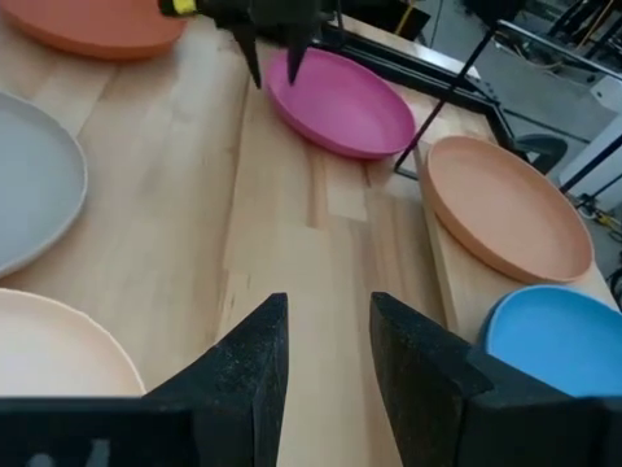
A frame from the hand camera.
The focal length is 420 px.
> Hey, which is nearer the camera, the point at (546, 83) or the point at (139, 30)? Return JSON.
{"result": "point at (139, 30)"}
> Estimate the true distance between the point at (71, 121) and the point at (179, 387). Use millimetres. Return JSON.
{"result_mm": 367}
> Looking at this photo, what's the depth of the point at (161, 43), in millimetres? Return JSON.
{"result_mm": 431}
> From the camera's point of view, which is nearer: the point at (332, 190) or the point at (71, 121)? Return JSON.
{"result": "point at (71, 121)"}
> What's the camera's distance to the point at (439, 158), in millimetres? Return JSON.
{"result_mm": 440}
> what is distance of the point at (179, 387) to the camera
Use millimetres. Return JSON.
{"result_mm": 60}
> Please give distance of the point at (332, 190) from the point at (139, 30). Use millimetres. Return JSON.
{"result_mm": 282}
